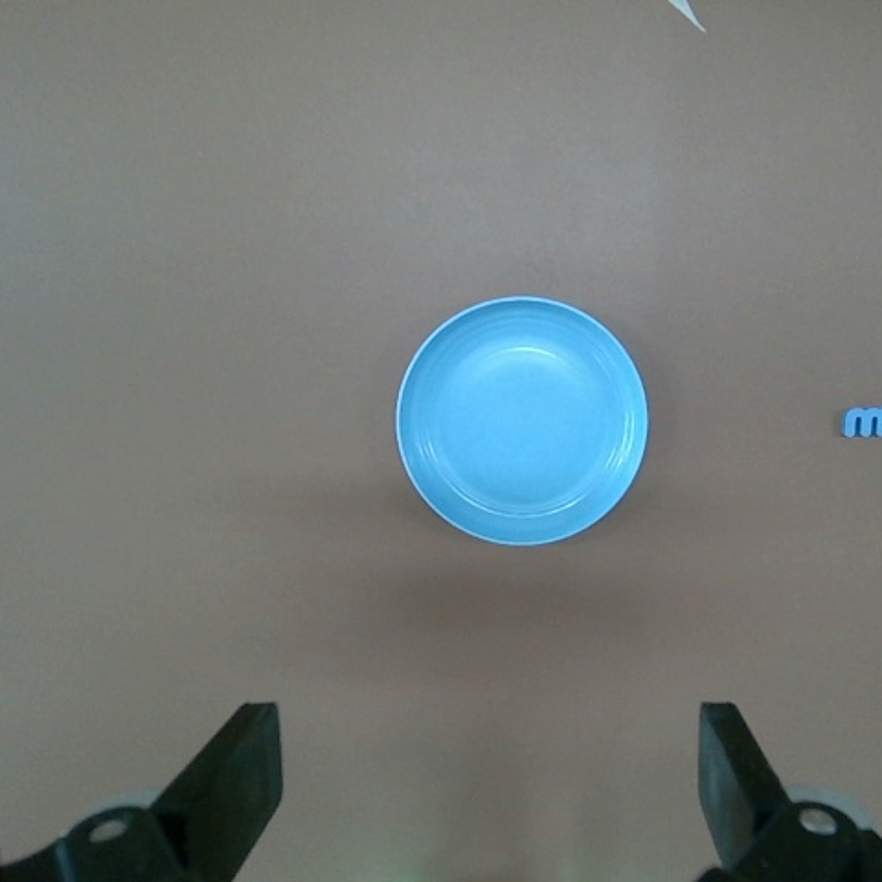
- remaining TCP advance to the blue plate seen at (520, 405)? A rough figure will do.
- 16 in
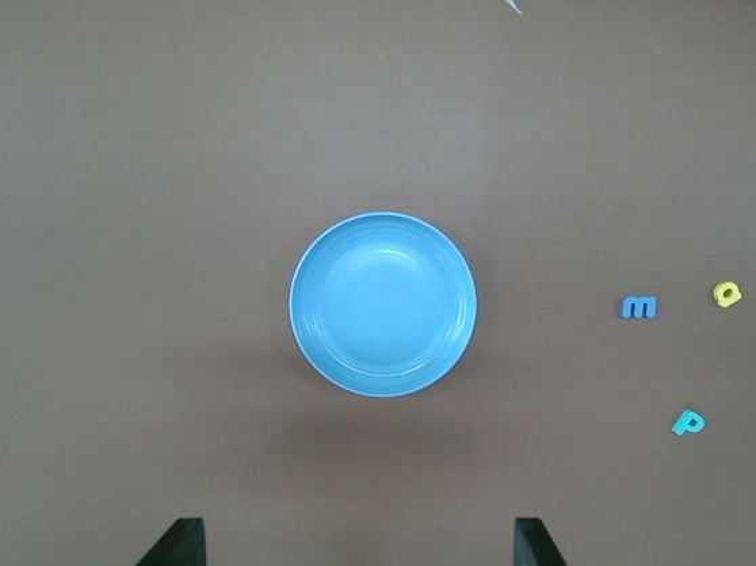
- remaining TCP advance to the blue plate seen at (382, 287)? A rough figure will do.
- 16 in
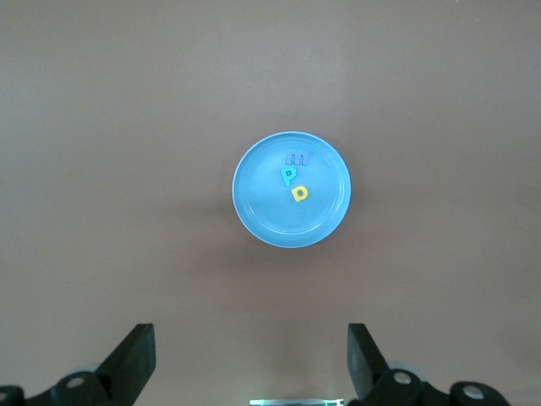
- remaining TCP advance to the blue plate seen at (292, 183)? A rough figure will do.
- 16 in
